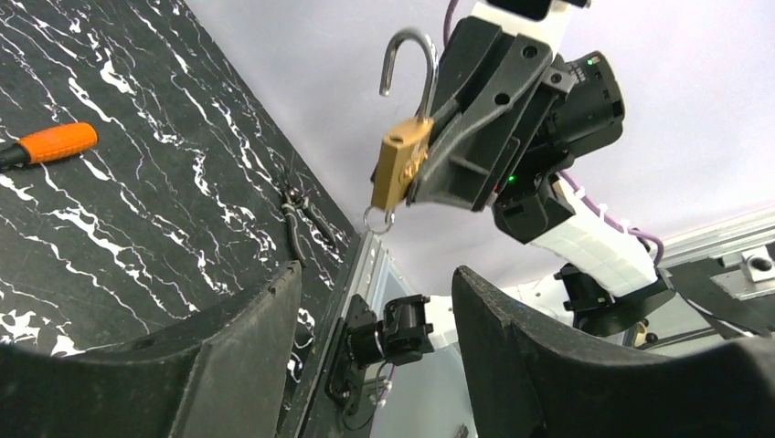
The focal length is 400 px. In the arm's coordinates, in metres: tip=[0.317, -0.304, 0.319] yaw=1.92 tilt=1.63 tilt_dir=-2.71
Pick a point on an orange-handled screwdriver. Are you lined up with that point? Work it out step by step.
Orange-handled screwdriver: pixel (55, 143)
Going straight down, the gripper lands: left of the picture
Gap right in the picture ~ -0.093 m, ignoring height (the point only appears right of the landing spot because of the viewpoint)
Gap up in the picture ~ 0.199 m
Picture right, in the arm's axes = (cos(yaw), sin(yaw)) = (cos(1.92), sin(1.92)) = (-0.342, 0.940)
Picture up, in the arm's axes = (-sin(yaw), cos(yaw)) = (-0.940, -0.342)
Move = gap right * picture right + gap up * picture up = -0.093 * (-0.342, 0.940) + 0.199 * (-0.940, -0.342) = (-0.155, -0.155) m
Target = tip + move = (0.317, -0.304) + (-0.155, -0.155) = (0.162, -0.459) m
Distance to move = sqrt((-0.155)**2 + (-0.155)**2) = 0.219 m
Lined up (within 0.02 m)? 0.219 >= 0.02, so no
